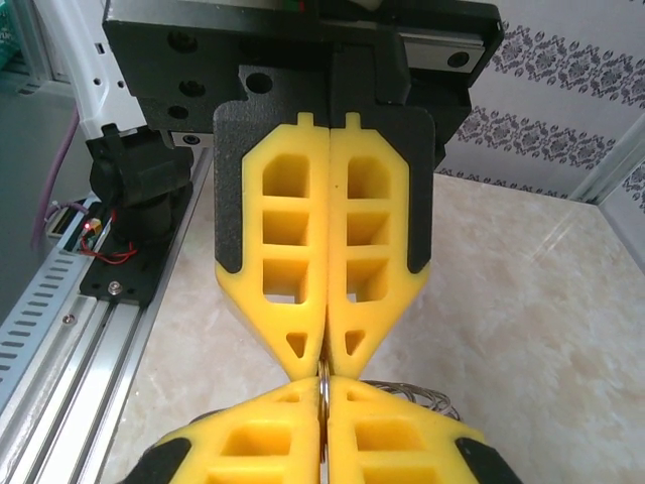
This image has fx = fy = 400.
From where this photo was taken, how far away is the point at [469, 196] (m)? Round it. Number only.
0.68
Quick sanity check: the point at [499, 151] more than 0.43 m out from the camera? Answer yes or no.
yes
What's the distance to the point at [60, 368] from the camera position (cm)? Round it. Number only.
35
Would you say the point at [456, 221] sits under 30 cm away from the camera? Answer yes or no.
no
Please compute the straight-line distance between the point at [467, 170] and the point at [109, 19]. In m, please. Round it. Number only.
0.78
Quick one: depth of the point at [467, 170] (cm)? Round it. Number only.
79
